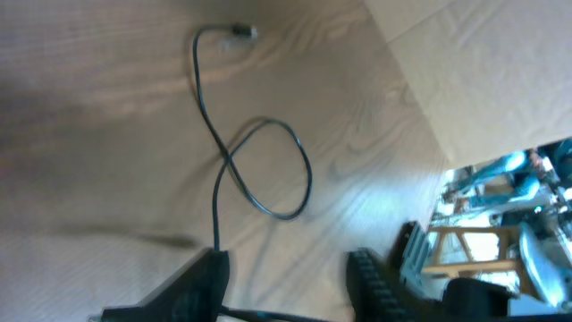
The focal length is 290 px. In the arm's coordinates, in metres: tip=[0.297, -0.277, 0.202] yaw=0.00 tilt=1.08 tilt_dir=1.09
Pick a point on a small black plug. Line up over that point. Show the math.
Small black plug: at (245, 30)
Going straight down, the gripper lands at: (120, 282)
Gap right in the image ≈ 0.082 m
Gap up in the image ≈ 0.341 m
Image right, in the arm's axes = (cos(yaw), sin(yaw)) = (cos(0.00), sin(0.00)) = (1.000, 0.000)
Image up, in the arm's axes = (-sin(yaw), cos(yaw)) = (0.000, 1.000)
Move = gap right · image right + gap up · image up = 0.082 · (1.000, 0.000) + 0.341 · (0.000, 1.000) = (0.082, 0.341) m
Target = tip + move = (0.297, -0.277) + (0.082, 0.341) = (0.379, 0.064) m
Length of the move = √(0.082² + 0.341²) = 0.351 m
Lined up before the move (within 0.02 m)? 0.351 ≥ 0.02, so no
